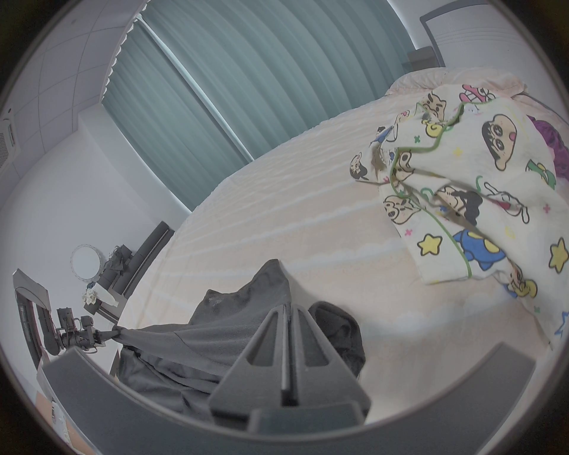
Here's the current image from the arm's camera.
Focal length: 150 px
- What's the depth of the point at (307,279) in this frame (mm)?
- About 167 mm from the camera.
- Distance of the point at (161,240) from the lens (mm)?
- Roughly 1804 mm.
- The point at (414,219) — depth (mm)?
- 123 mm from the camera.
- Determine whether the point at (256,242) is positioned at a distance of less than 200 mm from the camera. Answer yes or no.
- No.
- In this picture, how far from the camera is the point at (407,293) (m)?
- Around 0.099 m.
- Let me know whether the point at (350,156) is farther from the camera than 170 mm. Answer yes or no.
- Yes.
